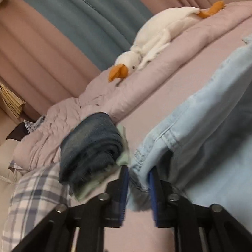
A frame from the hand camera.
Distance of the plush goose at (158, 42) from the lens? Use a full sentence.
In this image, the depth of the plush goose at (158, 42) is roughly 65.8 centimetres.
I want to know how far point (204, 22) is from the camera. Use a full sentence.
Relative to the camera, point (204, 22) sits at a depth of 54.9 centimetres.
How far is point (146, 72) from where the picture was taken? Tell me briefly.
Point (146, 72) appears at a camera distance of 56.2 centimetres.
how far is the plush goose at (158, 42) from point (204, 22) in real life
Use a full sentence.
From point (204, 22) to the plush goose at (158, 42) it is 30.8 centimetres.
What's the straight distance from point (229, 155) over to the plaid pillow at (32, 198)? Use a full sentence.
Point (229, 155) and the plaid pillow at (32, 198) sit about 49.9 centimetres from each other.
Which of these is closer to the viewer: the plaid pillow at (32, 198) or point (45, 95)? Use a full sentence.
Depth-wise, of the plaid pillow at (32, 198) and point (45, 95), the nearer is the plaid pillow at (32, 198).
